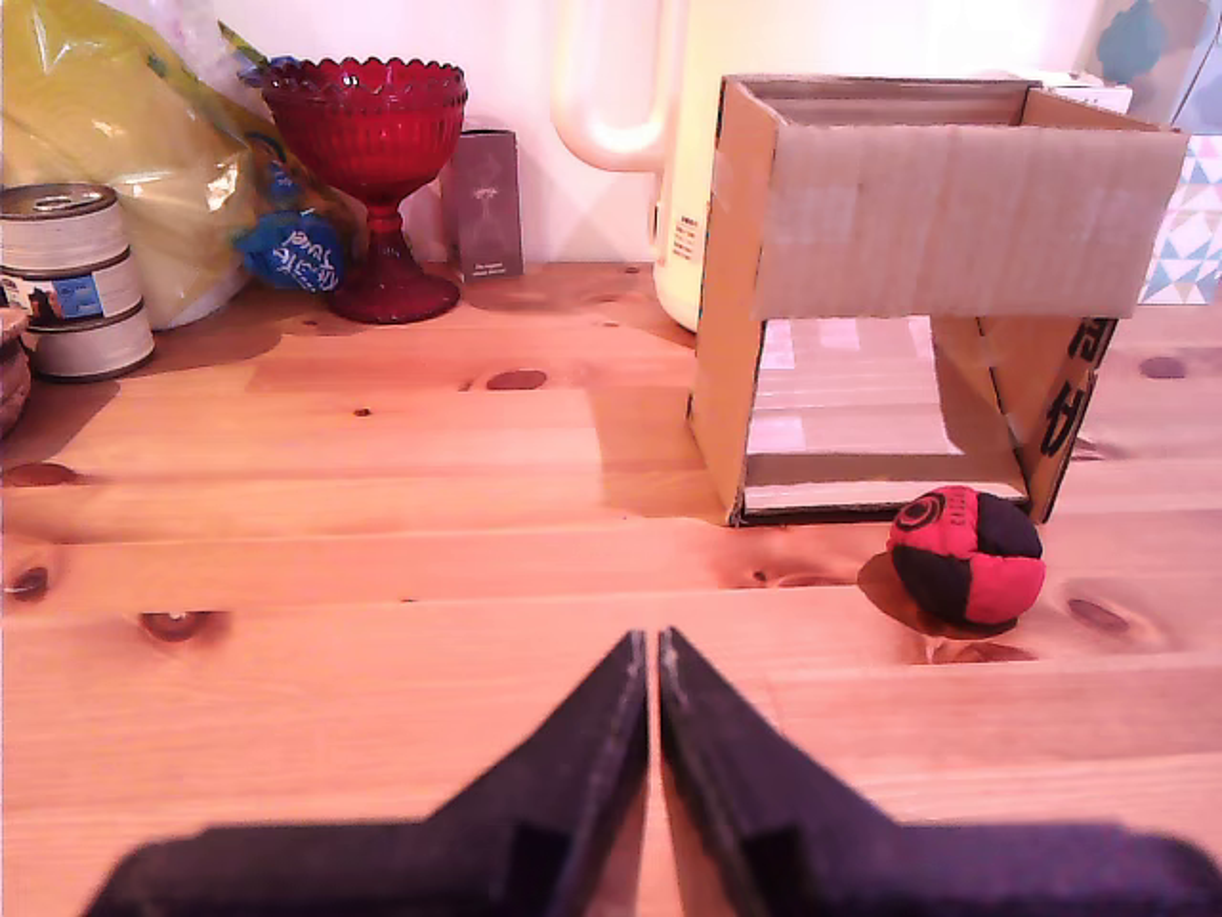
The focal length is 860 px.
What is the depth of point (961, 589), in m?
0.33
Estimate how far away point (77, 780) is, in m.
0.27
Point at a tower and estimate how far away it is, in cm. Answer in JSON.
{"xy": [919, 287], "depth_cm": 33.6}
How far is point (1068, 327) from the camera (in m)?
0.36
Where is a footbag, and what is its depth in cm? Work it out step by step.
Location: (970, 556)
Edge pixels: (945, 622), (987, 493)
Apparent span = sqrt((987 - 945)**2 + (622 - 493)**2) = 136 px
Physical span ~ 5.3 cm
Distance from the camera = focal length * physical span / apparent span = 860 * 5.3 / 136 = 33.5 cm
